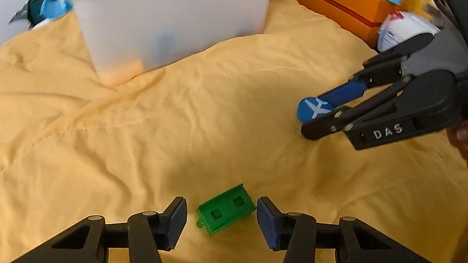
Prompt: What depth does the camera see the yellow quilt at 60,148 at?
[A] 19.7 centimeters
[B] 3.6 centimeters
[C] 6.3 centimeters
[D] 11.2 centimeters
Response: A

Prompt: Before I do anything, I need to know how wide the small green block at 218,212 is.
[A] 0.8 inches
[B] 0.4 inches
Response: A

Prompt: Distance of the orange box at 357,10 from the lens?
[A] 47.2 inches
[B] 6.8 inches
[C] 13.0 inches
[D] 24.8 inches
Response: C

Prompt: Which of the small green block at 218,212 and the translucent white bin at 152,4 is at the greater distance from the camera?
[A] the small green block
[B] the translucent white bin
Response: B

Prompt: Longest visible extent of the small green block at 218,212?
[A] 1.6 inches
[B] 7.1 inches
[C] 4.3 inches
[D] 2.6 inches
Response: A

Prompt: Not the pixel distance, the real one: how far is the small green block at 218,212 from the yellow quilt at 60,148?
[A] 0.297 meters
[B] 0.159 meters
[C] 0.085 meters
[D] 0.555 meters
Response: B

